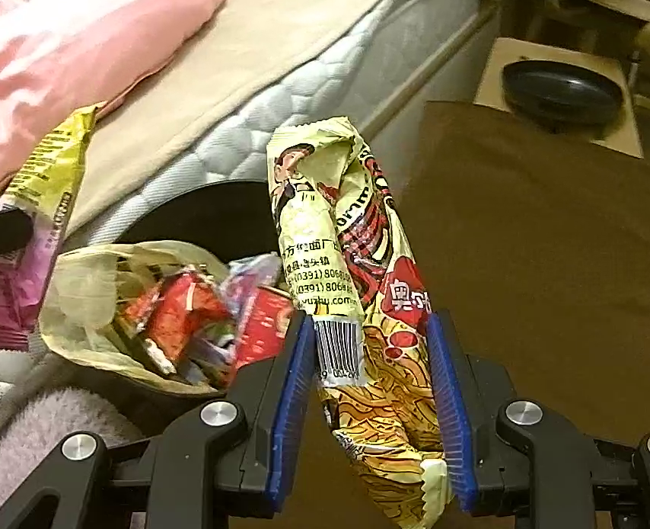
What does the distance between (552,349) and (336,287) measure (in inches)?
7.37

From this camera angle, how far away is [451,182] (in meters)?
0.36

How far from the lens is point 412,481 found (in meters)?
0.11

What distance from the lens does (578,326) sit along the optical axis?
26.6 cm

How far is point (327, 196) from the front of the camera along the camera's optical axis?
15.3 cm

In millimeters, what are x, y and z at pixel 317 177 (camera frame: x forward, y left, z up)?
(155, 3, 29)

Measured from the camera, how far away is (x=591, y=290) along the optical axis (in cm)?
28.2

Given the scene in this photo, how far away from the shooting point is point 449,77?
0.99 metres

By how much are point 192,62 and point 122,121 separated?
153 mm

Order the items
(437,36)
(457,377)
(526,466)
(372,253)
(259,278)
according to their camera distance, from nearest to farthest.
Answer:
1. (526,466)
2. (457,377)
3. (372,253)
4. (259,278)
5. (437,36)

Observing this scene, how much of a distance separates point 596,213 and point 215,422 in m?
0.34

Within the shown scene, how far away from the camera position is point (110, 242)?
38.7 cm

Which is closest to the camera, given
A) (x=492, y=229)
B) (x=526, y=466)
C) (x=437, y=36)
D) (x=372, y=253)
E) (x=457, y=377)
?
(x=526, y=466)

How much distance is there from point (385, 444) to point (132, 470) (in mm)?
66

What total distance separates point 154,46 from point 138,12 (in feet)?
0.16

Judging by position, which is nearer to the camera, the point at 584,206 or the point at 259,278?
the point at 584,206

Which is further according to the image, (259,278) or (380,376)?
(259,278)

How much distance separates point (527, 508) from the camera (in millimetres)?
66

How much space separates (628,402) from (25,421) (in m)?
0.44

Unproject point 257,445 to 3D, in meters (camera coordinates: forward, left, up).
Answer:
(0.079, 0.012, -0.032)

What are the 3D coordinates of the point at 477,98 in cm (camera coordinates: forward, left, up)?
(81.5, -28.6, 30.9)

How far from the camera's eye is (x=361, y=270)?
0.14 m

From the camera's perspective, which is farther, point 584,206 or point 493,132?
point 493,132
